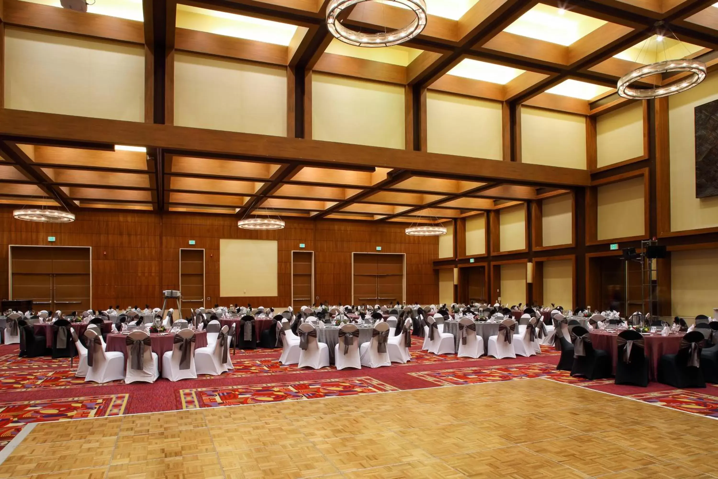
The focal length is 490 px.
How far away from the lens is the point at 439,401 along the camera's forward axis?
6.92m

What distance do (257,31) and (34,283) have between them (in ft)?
47.9

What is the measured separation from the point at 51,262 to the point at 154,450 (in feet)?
59.1

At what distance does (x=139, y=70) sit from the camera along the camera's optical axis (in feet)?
35.0

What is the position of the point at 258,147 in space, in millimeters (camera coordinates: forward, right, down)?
(11336, -2309, -2117)

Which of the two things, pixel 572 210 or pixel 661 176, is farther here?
pixel 572 210

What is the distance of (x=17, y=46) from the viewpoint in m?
9.86

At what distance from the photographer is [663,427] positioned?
18.3 feet

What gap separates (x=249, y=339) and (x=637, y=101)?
41.6ft

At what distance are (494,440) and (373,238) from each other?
63.2 ft

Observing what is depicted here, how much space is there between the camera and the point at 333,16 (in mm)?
6434

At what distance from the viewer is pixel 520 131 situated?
14.4 meters

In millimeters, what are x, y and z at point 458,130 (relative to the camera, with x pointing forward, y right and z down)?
(13703, 2752, -3031)

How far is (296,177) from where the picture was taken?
14.5 meters

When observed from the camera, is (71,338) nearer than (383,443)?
No

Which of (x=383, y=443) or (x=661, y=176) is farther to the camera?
(x=661, y=176)

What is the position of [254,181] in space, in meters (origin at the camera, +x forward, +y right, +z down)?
(14.13, -3.00, -1.67)

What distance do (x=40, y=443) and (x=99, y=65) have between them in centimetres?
813

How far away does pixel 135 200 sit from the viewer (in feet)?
57.9

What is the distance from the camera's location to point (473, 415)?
6.15 m

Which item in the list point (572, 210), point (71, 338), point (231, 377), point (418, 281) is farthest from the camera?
point (418, 281)

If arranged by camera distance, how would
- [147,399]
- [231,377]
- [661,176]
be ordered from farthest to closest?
[661,176], [231,377], [147,399]

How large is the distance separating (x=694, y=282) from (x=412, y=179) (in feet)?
26.8
